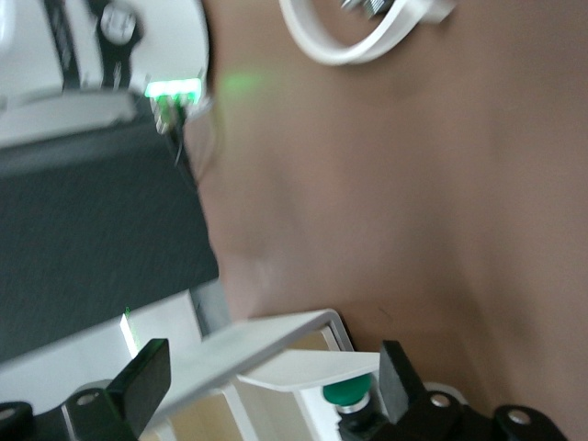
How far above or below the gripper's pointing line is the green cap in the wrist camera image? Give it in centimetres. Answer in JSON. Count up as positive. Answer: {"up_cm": -7}
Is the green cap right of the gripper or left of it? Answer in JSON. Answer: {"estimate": "right"}
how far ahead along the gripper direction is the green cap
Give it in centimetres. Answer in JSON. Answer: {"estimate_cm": 9}
